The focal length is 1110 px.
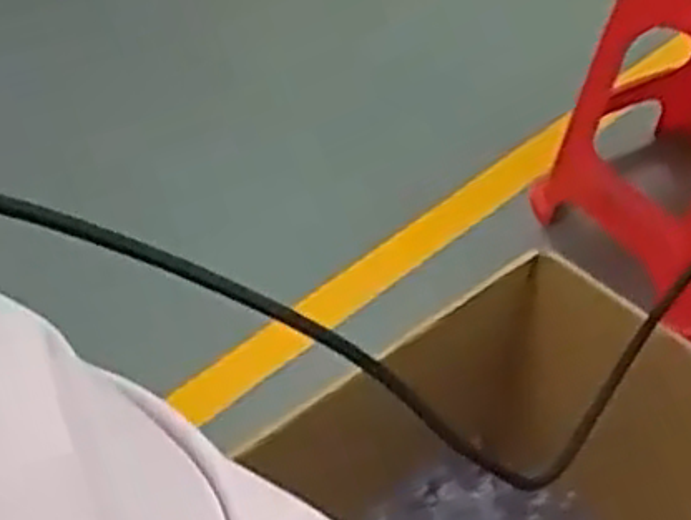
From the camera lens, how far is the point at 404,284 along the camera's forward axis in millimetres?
1705

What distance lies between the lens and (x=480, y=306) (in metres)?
1.096

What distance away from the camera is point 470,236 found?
174.7 cm

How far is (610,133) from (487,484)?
85.5 centimetres

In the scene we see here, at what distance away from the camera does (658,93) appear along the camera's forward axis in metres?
1.827

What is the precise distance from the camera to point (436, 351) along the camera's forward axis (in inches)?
44.59

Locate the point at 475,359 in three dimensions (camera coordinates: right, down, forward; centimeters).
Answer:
(13.2, 10.2, 113.5)

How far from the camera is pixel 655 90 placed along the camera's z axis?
182.8 centimetres

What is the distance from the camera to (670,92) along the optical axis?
72.43 inches

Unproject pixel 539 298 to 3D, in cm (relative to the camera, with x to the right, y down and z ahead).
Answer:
(18.6, 3.8, 108.3)

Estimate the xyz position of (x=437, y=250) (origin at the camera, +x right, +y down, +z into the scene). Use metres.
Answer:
(0.143, -0.014, 1.753)

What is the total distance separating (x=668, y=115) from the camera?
6.112ft

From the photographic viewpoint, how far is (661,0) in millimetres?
1455
